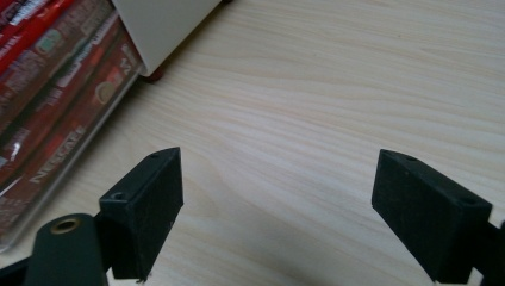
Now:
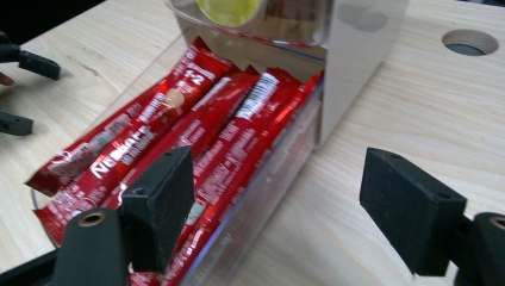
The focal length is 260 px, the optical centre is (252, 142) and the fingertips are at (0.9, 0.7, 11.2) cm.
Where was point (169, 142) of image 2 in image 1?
out of view
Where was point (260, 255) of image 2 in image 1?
[83, 186]
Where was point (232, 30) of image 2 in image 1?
out of view
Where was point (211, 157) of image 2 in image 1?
out of view
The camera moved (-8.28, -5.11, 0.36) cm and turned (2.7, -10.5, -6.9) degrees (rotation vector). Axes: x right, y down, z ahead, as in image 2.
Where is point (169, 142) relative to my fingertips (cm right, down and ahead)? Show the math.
Match in image 1: out of view, so can't triangulate
Depth by eye ≈ 14.3 cm
Right of the camera = (x - centre x) * depth / focal length = (169 - 252) * 14.3 / 260 = -4.6 cm
Down from the camera = (y - centre y) * depth / focal length = (142 - 142) * 14.3 / 260 = 0.0 cm
From the fingertips = (right, down, depth) - fingertips = (-4.6, 0.0, 14.3) - (0.9, 0.7, 11.2) = (-5.5, -0.7, 3.1) cm
If I closed now, would that point be between the fingertips? no
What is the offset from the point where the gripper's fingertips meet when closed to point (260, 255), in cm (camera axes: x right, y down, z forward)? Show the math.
Match in image 1: (83, 186)
Lens distortion: small
With the camera's turn undone = (83, 186) rotated by (-2.7, 10.5, 6.9) degrees = (139, 178)
Shift in x = 139 - 260 = -121 px
Pixels from centre = 139 - 252 = -113 px
Depth = (focal length * move right - pixels from centre * move ahead) / shift = (260 * (-8.28) - (-113) * 0.36) / (-121) = (-2152.8 - (-40.68)) / (-121) = -2112.12 / (-121) = 17.5 cm
Right of the camera = (x - centre x) * depth / focal length = (260 - 252) * 17.5 / 260 = 0.5 cm
Down from the camera = (y - centre y) * depth / focal length = (255 - 142) * 17.5 / 260 = 7.6 cm
From the fingertips = (right, down, depth) - fingertips = (0.5, 7.6, 17.5) - (0.9, 0.7, 11.2) = (-0.4, 6.9, 6.3) cm
If I closed now, would that point be between the fingertips? no
